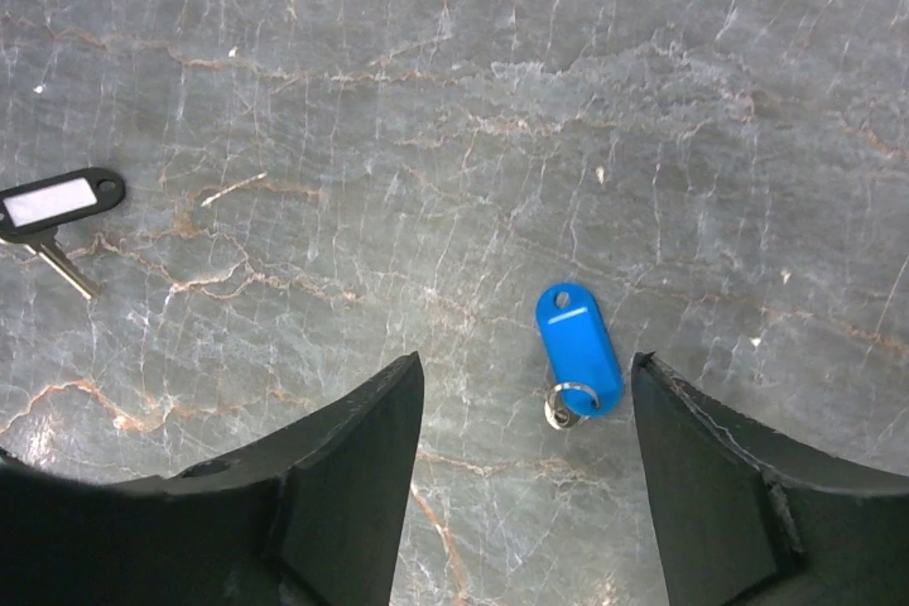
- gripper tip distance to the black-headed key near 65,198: 0.22 m
